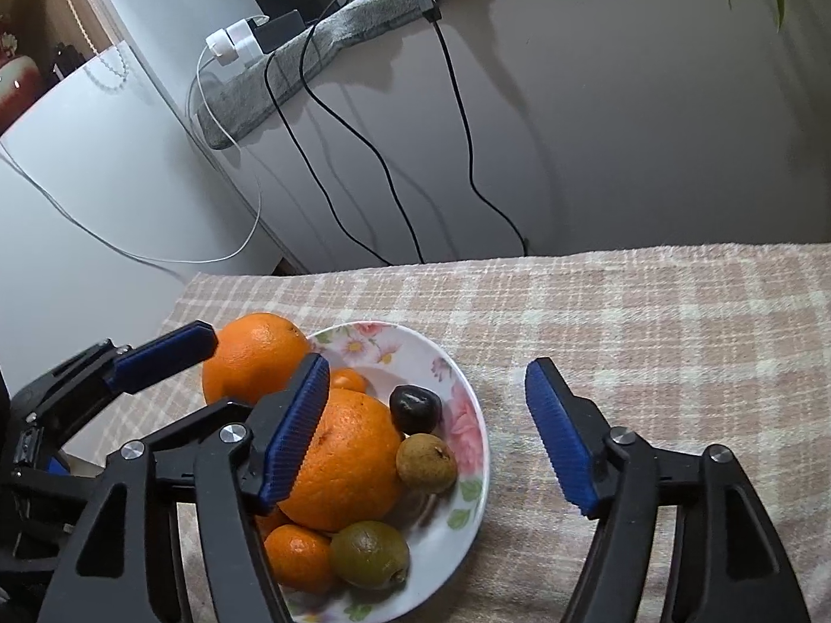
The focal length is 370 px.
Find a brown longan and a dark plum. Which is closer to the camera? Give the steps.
Brown longan: at (426, 463), depth ≈ 13.3 cm
Dark plum: at (413, 406), depth ≈ 15.5 cm
Comparison: 13.3 < 15.5
Closer to the camera: brown longan
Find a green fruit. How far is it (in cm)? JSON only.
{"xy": [369, 552], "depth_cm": 11.0}
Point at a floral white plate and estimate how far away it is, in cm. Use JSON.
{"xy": [470, 517], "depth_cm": 11.9}
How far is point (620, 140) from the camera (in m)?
0.319
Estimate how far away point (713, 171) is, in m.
0.293
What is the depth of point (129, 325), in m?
0.398
